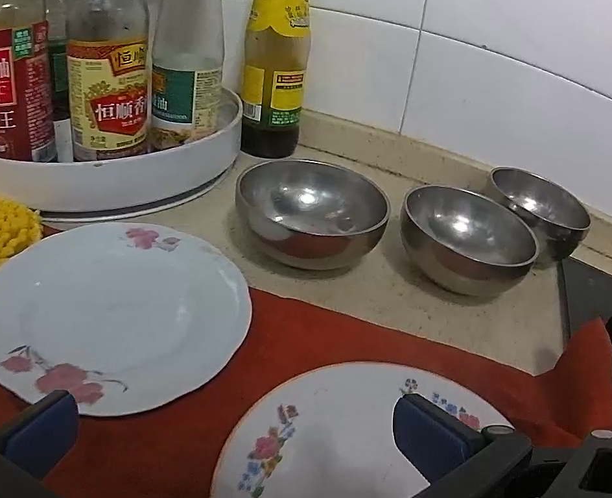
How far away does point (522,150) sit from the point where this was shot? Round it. 0.49 metres from the camera.
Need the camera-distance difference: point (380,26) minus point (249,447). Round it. Point (380,26) sits 0.27 metres further back.
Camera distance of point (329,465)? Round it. Close to 0.22 metres.
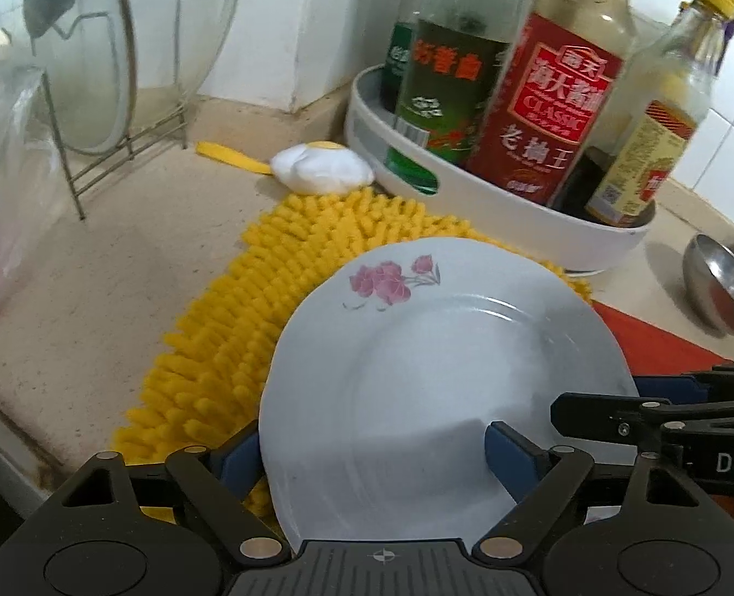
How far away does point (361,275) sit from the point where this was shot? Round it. 0.17 metres from the camera.
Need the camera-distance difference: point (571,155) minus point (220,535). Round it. Point (571,155) sits 0.16 metres further back.
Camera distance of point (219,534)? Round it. Close to 0.06 metres.
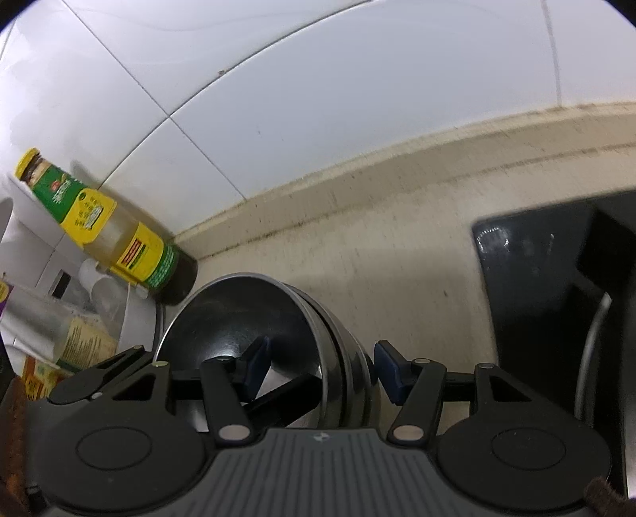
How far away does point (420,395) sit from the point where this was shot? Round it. 0.07 metres from the camera.
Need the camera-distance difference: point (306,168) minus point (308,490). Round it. Point (306,168) sits 0.22 metres further back.
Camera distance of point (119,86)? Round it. Close to 0.18 metres.
